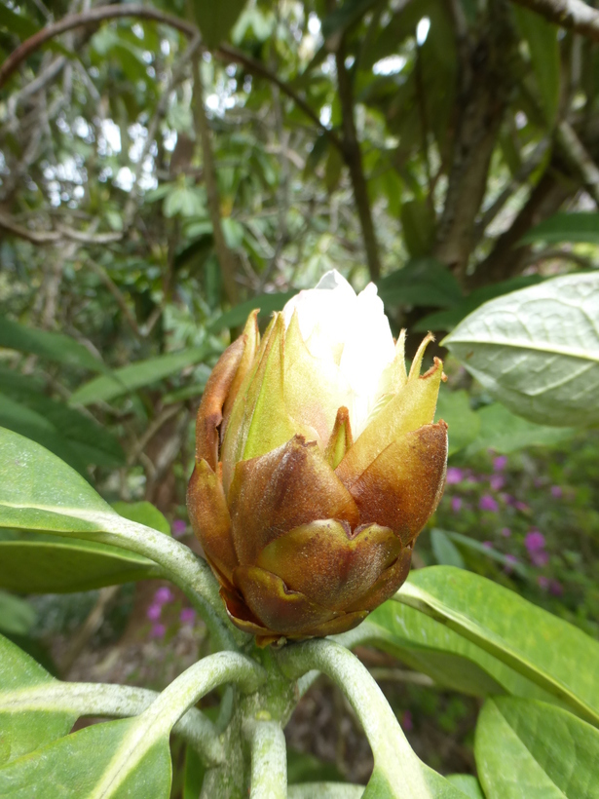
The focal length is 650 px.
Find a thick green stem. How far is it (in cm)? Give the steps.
Location: (171, 569)
Opposite edges: (70, 509), (245, 635)
Size in pixels = sqrt((245 - 70)**2 + (635 - 509)**2) = 216 px
Physical size ~ 4.7 cm
Distance from the camera = focal length * physical size / size in pixels = 650 * 4.7 / 216 = 14.1 cm
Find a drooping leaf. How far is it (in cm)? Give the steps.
Location: (138, 375)
Opposite edges: (70, 400), (213, 348)
Size in pixels = sqrt((213 - 70)**2 + (400 - 348)**2) = 152 px
Physical size ~ 7.6 cm
Distance from the camera = focal length * physical size / size in pixels = 650 * 7.6 / 152 = 32.5 cm
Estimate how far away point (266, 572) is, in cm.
12.5
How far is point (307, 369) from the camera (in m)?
0.13
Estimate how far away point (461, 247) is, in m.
0.35
